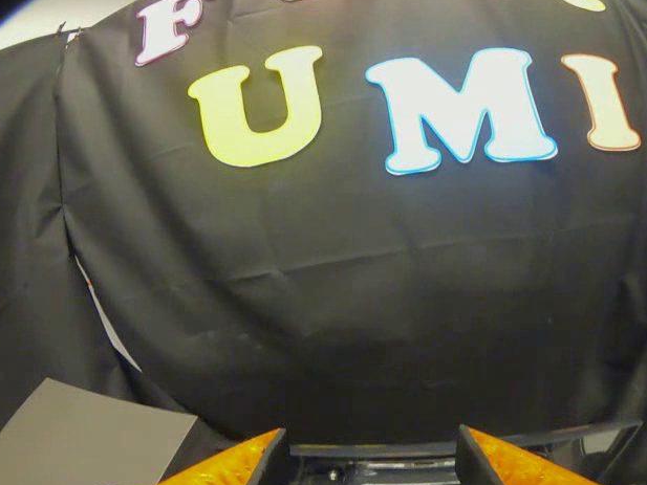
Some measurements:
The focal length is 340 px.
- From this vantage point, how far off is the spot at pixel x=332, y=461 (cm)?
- The spot at pixel x=332, y=461 sits about 22.0 cm away.
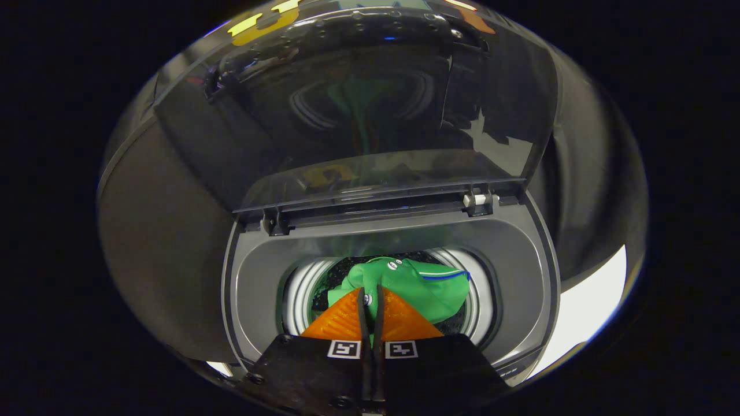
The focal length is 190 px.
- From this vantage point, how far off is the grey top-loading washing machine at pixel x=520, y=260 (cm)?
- The grey top-loading washing machine at pixel x=520, y=260 sits about 15.1 cm away.
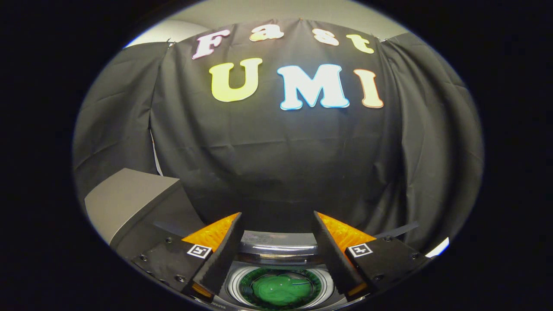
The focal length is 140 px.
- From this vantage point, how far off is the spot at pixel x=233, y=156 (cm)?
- The spot at pixel x=233, y=156 sits about 76.1 cm away.
